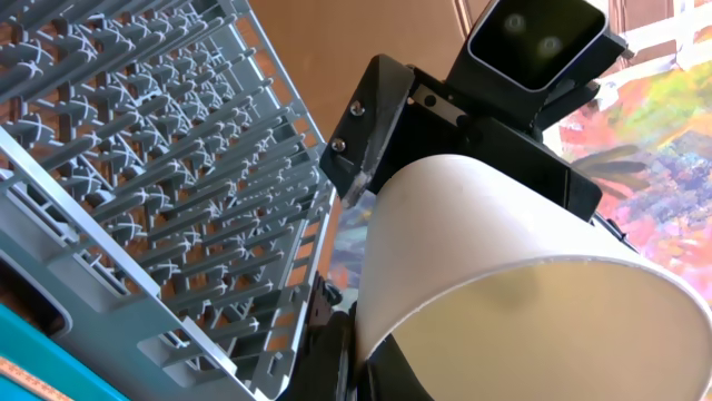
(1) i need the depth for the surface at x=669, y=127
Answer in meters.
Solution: The depth is 1.024 meters.
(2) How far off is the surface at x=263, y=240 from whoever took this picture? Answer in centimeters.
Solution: Roughly 51.3 centimeters from the viewpoint.
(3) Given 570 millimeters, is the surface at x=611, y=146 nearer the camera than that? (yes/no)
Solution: No.
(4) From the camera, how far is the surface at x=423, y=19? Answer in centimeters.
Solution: 79.5 centimeters from the camera.
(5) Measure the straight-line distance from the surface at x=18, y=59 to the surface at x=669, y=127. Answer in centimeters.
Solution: They're about 138.7 centimeters apart.
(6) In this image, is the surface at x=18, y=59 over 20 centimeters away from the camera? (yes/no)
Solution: Yes.
